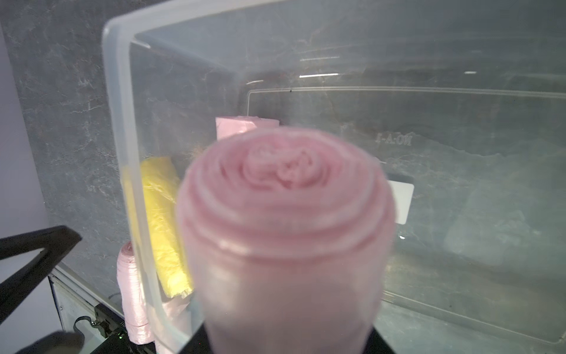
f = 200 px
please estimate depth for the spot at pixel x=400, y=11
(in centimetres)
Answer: around 12.7cm
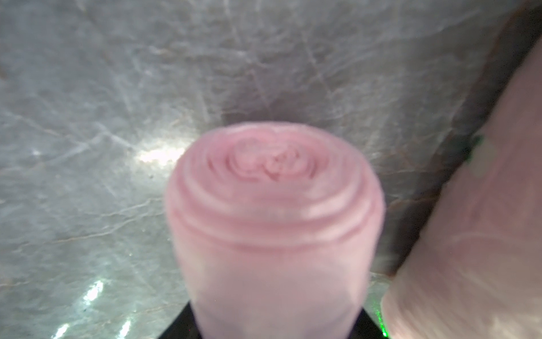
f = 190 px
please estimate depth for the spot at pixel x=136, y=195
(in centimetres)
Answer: around 7.3cm
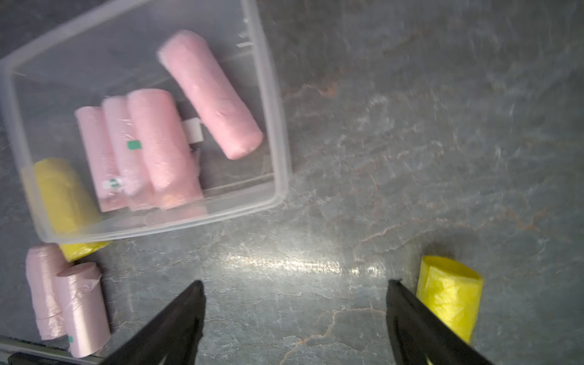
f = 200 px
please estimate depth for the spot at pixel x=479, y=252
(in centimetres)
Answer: around 23.3cm
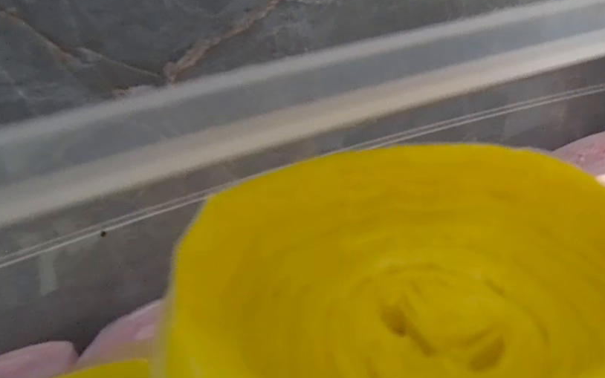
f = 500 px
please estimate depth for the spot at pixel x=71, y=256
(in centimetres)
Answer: around 15.0cm
